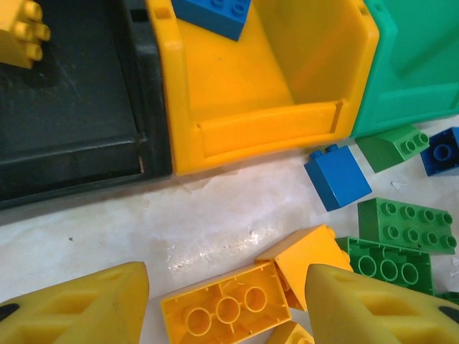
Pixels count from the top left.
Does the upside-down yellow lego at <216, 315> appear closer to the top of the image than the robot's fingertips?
No.

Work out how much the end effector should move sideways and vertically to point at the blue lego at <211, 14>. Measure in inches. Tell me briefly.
Approximately 0.5 inches left and 3.4 inches up.

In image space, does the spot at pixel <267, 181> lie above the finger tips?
Yes.

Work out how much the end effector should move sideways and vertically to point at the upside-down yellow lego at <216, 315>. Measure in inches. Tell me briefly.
Approximately 0.2 inches left and 2.2 inches down.

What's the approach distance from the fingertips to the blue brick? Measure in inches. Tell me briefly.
Roughly 4.2 inches.

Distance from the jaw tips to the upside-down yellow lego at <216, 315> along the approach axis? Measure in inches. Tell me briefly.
1.1 inches from the fingertips.

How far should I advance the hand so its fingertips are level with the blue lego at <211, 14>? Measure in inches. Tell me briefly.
6.7 inches.

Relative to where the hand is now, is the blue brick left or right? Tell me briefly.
Right, no doubt.

